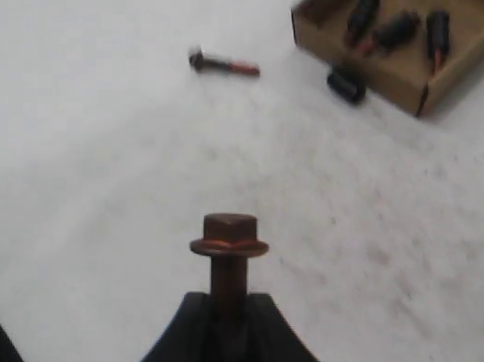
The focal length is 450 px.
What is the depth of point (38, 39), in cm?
57.5
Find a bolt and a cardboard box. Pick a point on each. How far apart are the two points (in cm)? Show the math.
Bolt: pixel (201, 62), depth ≈ 48.4 cm
Cardboard box: pixel (399, 75), depth ≈ 38.0 cm
Difference across the image ≈ 17.8 cm
Depth difference = 48.4 - 38.0 = 10.4 cm
Straight-line distance = sqrt(difference across the image^2 + depth difference^2) = sqrt(17.8^2 + 10.4^2) = 20.6 cm
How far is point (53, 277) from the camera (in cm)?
40.1
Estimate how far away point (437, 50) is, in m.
0.42
